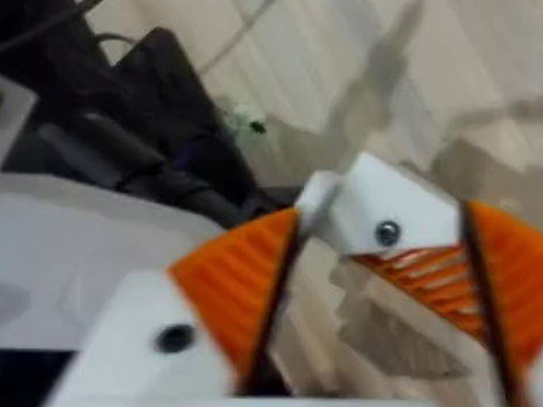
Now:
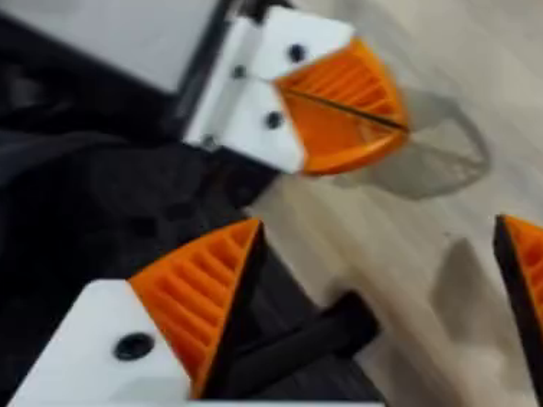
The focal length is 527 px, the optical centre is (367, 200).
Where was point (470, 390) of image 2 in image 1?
out of view
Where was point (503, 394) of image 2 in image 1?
out of view
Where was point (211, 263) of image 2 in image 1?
on the gripper
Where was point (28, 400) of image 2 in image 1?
on the gripper
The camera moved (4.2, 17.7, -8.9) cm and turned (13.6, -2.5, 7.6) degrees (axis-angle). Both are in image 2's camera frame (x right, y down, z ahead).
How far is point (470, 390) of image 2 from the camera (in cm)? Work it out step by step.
In image 1: out of view, so can't triangulate
Depth ≈ 42.2 cm
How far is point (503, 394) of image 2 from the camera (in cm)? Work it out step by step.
In image 1: out of view, so can't triangulate
Depth ≈ 41.1 cm
